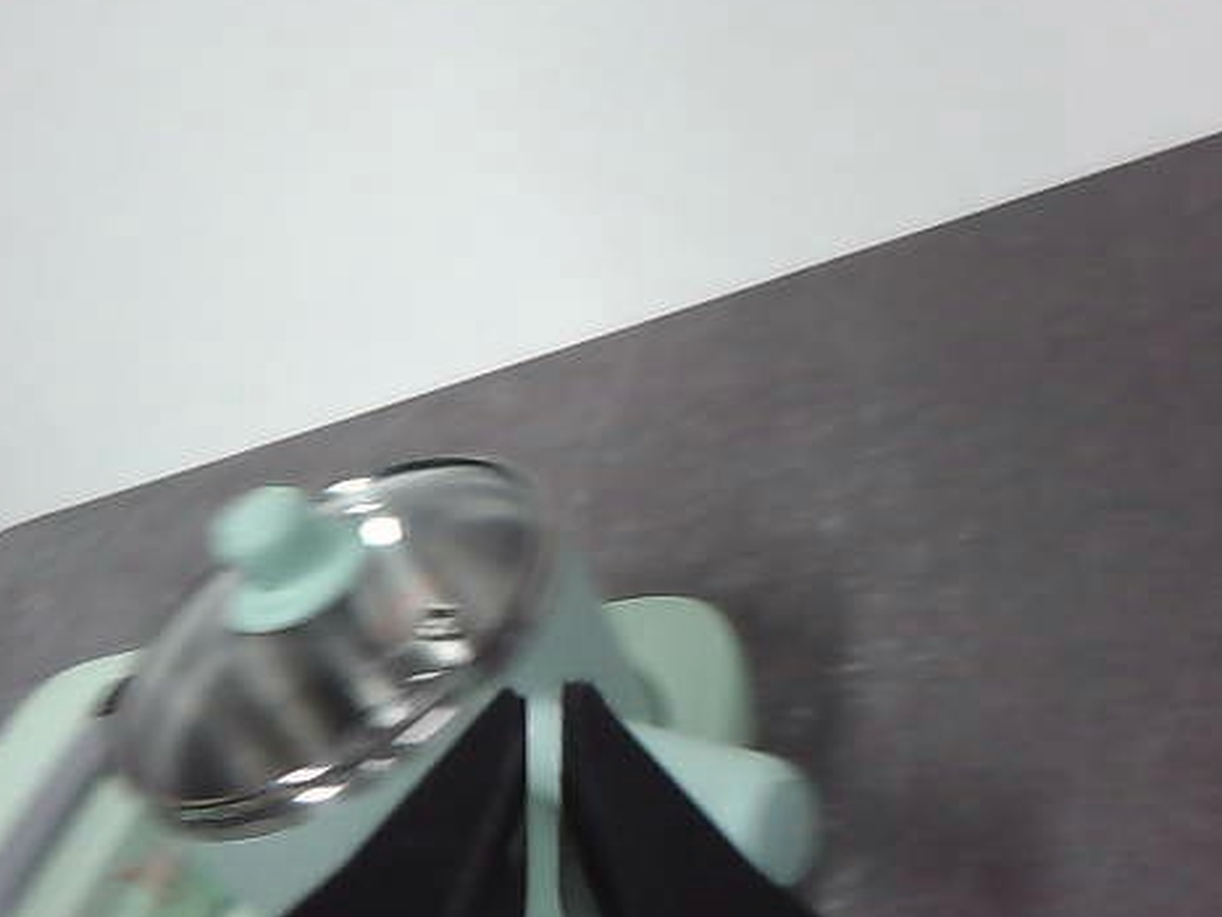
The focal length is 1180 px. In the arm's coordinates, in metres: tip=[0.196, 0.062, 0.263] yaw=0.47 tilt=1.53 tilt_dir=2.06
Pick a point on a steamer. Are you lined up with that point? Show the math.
Steamer: pixel (348, 634)
Going straight down, the gripper lands: below the image
Error right in the image ≈ -0.125 m
Error up in the image ≈ 0.238 m
Image right, in the arm's axes = (cos(yaw), sin(yaw)) = (cos(0.47), sin(0.47)) = (0.892, 0.453)
Image up, in the arm's axes = (-sin(yaw), cos(yaw)) = (-0.453, 0.892)
Move = error right × image right + error up × image up = -0.125 × (0.892, 0.453) + 0.238 × (-0.453, 0.892) = (-0.219, 0.156) m
Goal = tip + move = (0.196, 0.062) + (-0.219, 0.156) = (-0.023, 0.218) m
Distance to move = √((-0.219)² + 0.156²) = 0.269 m
Lined up (within 0.02 m)? 0.269 ≥ 0.02, so no
